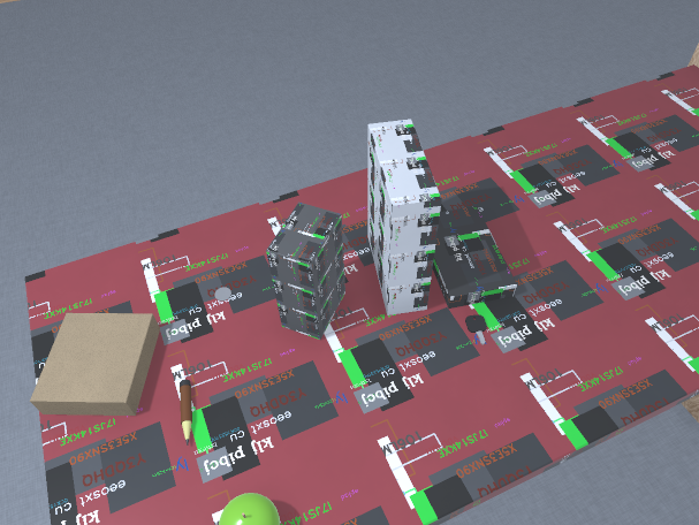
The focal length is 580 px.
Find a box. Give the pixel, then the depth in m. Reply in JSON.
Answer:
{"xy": [469, 260], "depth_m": 0.858}

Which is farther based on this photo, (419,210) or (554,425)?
(554,425)

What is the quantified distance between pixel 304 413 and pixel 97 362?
27.9 centimetres

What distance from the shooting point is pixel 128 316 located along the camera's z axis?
798 mm

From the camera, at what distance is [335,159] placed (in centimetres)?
231.8

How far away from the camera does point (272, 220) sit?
0.963 m

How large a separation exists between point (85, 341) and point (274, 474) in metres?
0.314

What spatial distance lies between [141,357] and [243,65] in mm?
2305

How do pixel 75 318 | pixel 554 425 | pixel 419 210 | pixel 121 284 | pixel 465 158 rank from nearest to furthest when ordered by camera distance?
pixel 419 210 < pixel 554 425 < pixel 75 318 < pixel 121 284 < pixel 465 158

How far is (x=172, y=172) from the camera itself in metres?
2.293

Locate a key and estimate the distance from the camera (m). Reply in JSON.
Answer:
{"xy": [477, 326], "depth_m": 0.814}

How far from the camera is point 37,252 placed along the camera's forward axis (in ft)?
6.675

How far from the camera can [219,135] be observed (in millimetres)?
2437

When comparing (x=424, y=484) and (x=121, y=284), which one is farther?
(x=121, y=284)

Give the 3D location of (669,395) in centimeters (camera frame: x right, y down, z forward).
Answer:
(41.5, 17.2, 74.2)

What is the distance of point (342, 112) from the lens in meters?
2.520

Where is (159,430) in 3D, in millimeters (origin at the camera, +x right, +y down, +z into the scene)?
(-241, 213, 730)

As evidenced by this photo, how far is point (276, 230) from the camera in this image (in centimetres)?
94.8

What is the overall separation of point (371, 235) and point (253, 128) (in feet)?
5.640
